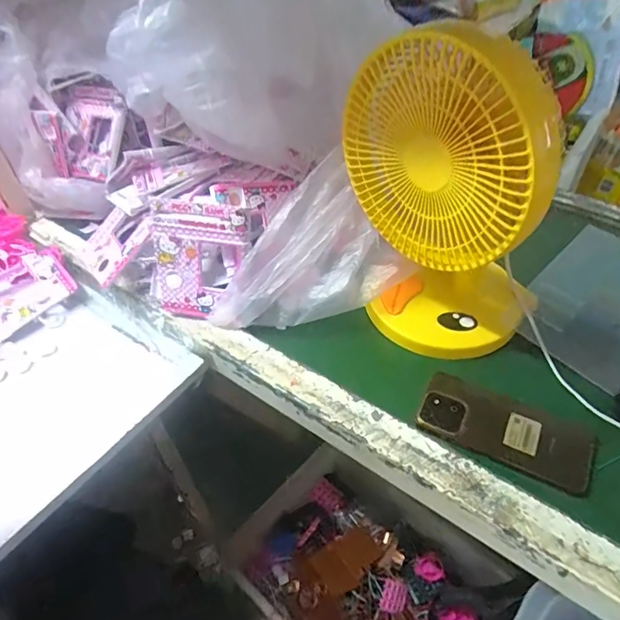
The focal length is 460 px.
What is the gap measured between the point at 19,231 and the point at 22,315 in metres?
0.192

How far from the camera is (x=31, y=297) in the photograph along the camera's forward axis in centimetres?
61.9

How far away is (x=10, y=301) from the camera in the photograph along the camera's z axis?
0.613 m

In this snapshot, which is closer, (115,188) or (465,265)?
(465,265)

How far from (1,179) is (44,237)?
109 mm

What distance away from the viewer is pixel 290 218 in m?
0.543

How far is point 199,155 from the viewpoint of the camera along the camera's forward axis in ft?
2.300

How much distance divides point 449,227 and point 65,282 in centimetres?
50.6

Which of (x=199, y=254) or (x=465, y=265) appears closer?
(x=465, y=265)

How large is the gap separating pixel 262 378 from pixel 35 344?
0.984 feet

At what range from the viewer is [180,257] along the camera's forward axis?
56.1 centimetres

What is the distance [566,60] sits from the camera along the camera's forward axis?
1562 millimetres

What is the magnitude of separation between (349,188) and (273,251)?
116 mm

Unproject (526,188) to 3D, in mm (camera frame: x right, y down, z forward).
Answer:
(171, -96, 367)

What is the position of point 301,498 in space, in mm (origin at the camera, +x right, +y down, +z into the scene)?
(-18, 386, 934)

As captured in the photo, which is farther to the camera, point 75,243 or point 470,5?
point 470,5

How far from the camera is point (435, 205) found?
453 mm

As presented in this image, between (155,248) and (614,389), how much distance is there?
21.65 inches

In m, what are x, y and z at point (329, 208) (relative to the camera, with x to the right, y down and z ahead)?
(0.022, -0.120, 0.546)

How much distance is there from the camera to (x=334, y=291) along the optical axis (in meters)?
0.555

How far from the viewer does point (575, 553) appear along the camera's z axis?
38.3cm

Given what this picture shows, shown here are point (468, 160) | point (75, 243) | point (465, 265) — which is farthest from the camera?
point (75, 243)

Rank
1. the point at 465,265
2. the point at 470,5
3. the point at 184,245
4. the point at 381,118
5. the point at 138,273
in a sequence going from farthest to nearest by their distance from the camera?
1. the point at 470,5
2. the point at 138,273
3. the point at 184,245
4. the point at 381,118
5. the point at 465,265
